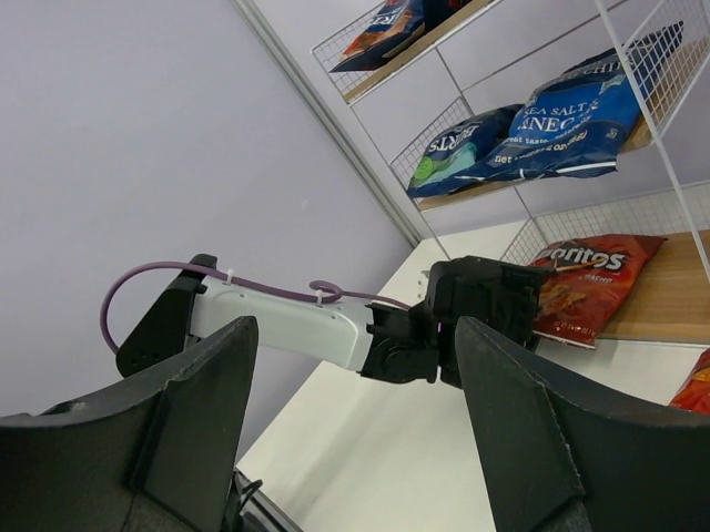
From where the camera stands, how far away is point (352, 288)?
3.540 feet

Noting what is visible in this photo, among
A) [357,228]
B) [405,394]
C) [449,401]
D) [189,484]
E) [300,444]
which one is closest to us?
[189,484]

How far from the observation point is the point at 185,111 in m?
0.886

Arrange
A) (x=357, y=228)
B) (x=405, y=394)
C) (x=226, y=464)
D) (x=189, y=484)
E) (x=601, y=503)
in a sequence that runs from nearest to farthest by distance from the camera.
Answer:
(x=601, y=503) → (x=189, y=484) → (x=226, y=464) → (x=405, y=394) → (x=357, y=228)

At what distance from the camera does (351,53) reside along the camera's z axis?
494 mm

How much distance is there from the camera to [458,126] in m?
0.524

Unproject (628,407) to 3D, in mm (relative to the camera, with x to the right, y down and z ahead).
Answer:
(45, 23, 72)

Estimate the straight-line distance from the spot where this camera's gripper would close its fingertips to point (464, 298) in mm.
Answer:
305

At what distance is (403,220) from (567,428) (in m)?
1.099

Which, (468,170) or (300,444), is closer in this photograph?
(468,170)

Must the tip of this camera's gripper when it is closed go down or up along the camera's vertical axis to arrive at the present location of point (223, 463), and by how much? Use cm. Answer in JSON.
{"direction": "down", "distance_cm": 3.2}

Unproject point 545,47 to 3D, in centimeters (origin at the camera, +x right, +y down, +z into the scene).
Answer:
(28.6, -34.4, 66.0)

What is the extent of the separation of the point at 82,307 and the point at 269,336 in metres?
0.525

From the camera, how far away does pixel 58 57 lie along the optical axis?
77.1cm

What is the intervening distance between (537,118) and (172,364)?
1.343 feet

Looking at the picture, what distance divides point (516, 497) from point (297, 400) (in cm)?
85.0

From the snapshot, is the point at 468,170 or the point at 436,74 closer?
the point at 468,170

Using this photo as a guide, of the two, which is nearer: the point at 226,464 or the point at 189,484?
the point at 189,484

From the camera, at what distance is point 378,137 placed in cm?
101.3

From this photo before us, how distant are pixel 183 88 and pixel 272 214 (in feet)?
1.027

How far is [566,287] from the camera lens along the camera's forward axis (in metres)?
0.577

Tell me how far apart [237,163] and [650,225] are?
77.7 cm

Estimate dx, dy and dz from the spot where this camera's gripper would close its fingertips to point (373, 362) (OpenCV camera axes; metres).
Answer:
(0.016, 0.074, 0.291)

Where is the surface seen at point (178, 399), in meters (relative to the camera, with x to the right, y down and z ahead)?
(-0.036, 0.026, 0.086)

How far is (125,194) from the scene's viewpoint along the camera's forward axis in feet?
2.676

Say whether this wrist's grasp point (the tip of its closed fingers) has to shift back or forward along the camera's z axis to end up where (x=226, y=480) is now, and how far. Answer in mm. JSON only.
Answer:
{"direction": "back", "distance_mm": 31}

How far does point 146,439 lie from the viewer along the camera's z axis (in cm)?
7.4
